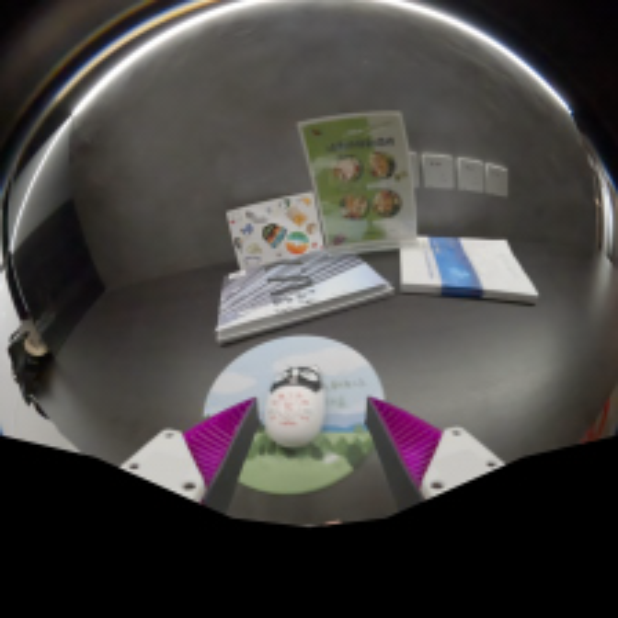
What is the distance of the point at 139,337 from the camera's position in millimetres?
427

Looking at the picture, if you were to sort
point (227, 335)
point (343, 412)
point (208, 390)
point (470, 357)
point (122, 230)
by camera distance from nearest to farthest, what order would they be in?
point (343, 412), point (470, 357), point (208, 390), point (227, 335), point (122, 230)

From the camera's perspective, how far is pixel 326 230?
0.511 metres

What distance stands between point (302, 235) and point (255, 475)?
50.0 centimetres

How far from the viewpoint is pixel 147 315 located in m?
0.498

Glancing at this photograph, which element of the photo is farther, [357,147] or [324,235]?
[324,235]

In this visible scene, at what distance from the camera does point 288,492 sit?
0.579 feet

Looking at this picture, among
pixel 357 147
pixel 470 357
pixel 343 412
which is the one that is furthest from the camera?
pixel 357 147

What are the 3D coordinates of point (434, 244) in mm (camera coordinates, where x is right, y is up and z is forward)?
(286, 147, 486)

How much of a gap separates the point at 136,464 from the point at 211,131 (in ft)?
2.128

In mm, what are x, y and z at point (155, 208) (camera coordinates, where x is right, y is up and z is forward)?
(-448, 291, 552)

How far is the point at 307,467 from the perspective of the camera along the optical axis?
197mm

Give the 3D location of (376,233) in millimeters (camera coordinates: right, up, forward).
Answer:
(148, 166, 502)

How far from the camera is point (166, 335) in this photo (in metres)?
0.417

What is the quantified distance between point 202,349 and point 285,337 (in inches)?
5.69

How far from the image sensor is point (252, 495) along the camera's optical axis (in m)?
0.177

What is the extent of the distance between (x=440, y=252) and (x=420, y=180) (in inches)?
7.52

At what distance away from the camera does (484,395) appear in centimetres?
21.5

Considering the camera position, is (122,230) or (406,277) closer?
(406,277)

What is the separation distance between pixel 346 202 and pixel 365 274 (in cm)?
16.2

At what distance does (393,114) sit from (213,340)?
21.63 inches

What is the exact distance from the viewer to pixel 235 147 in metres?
0.464

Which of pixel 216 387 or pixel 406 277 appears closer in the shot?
pixel 216 387
